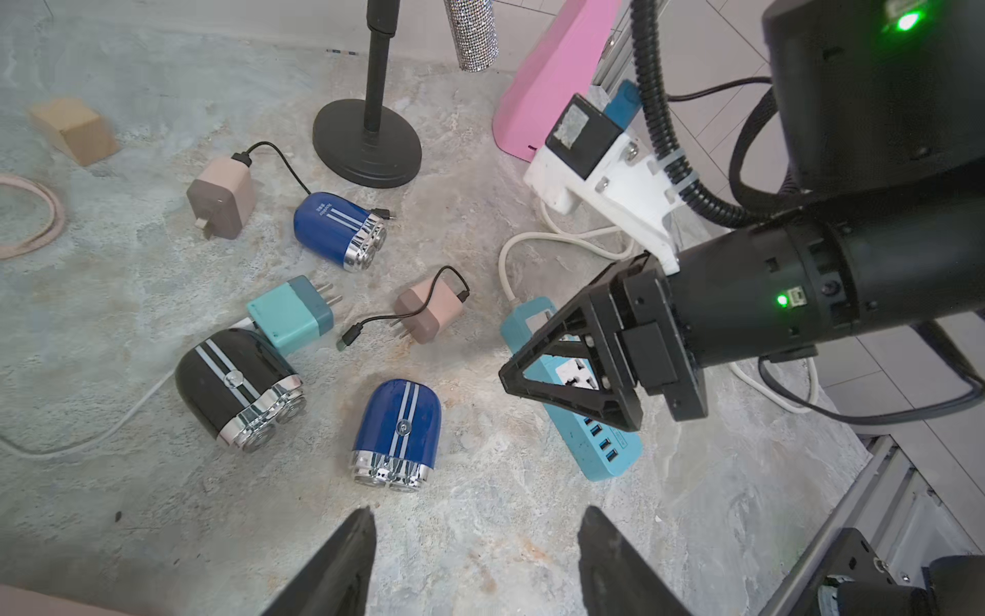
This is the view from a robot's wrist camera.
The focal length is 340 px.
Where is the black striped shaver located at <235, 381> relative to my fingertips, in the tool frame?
15.0 centimeters left; 3.9 centimeters down; 11.4 centimeters forward.

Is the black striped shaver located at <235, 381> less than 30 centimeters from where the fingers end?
Yes.

